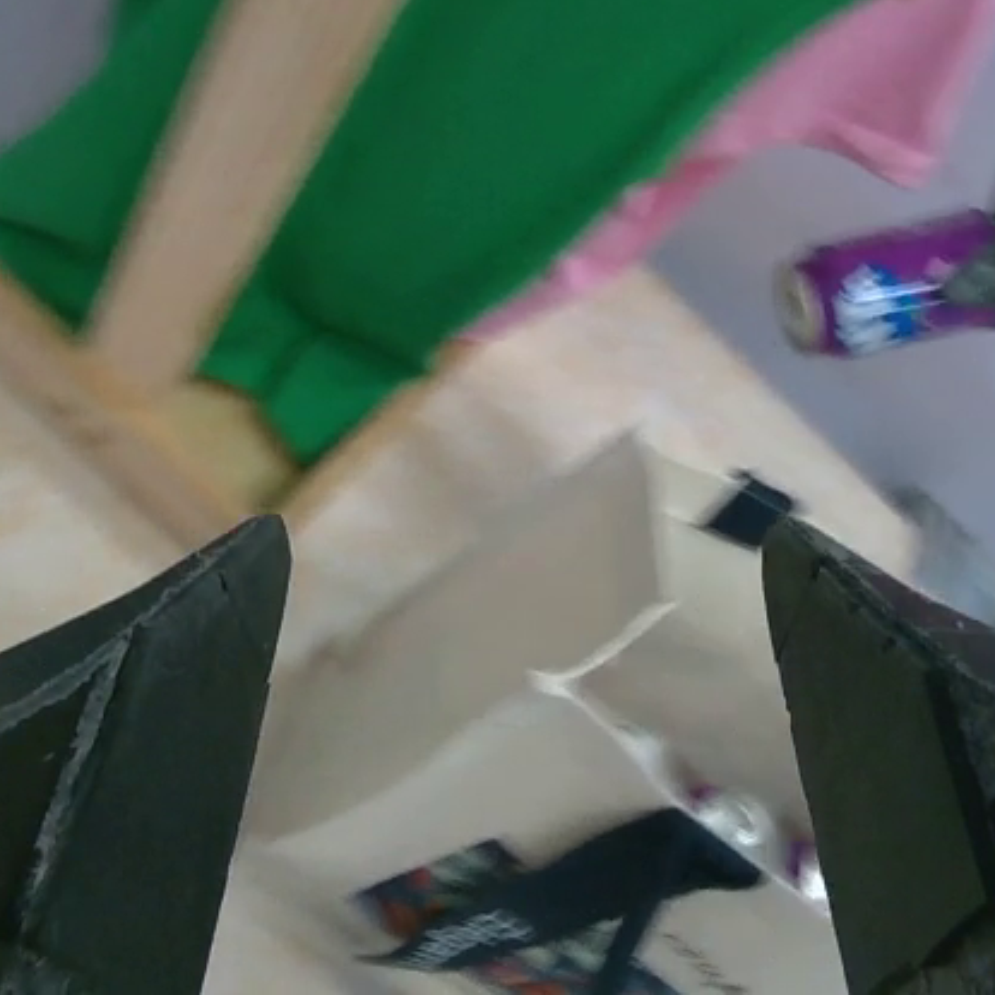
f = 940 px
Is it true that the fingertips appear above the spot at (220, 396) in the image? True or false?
false
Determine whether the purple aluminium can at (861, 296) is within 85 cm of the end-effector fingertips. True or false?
true
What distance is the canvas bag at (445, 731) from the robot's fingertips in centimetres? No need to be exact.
22
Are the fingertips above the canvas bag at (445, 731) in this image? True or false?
true
